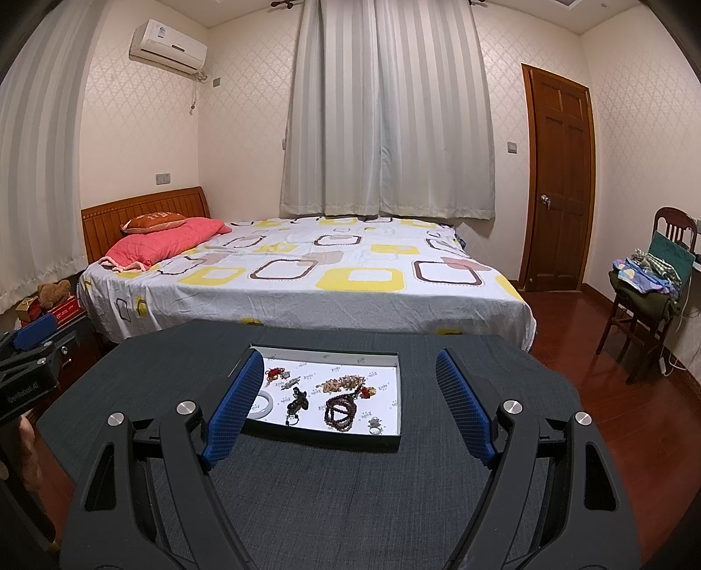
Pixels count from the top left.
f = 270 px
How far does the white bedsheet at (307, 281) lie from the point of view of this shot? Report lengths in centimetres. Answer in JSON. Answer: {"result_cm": 82.7}
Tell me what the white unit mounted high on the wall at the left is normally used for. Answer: It is an air conditioner, used to cool or heat the room.
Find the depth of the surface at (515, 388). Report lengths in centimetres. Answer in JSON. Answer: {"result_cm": 43.4}
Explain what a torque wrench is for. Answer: It tightens a nut or bolt to a set amount of torque.
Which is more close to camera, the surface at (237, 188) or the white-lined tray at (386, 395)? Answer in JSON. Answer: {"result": "white-lined tray at (386, 395)"}
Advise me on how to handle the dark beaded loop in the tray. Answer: Lift it gently without pulling hard on it, so the string doesn't snap and the beads don't scatter.
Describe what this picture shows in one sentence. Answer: A gripper with blue pads is held over a dark grey surface with a shallow tray of jewellery on it, in a bedroom with a bed, pale curtains and a wooden door.
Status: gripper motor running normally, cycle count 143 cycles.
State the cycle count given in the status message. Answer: 143 cycles
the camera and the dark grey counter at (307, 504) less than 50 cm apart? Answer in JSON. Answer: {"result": true}
